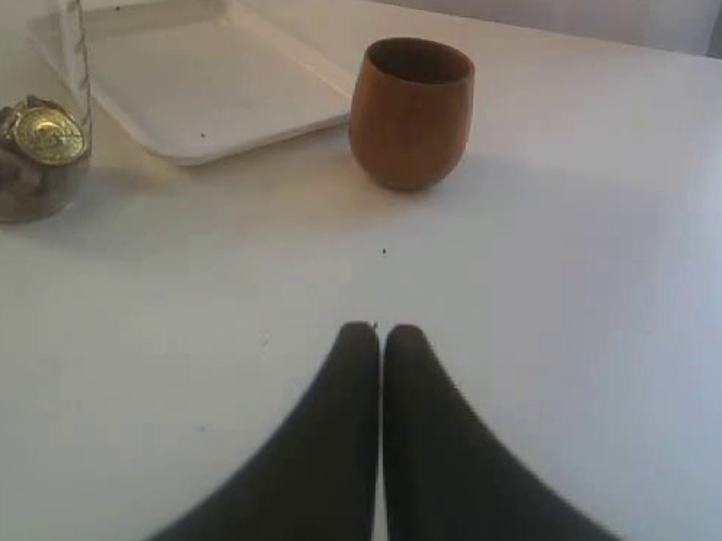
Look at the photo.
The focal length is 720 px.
Would a ruler show the brown wooden cup as wider than 0.17 metres?
no
Depth estimate for the brown wooden cup, please. In meters, please.
Looks like 0.397 metres.
Can you tell how far the white tray is from the camera? In meters, please.
It's about 0.534 metres away.
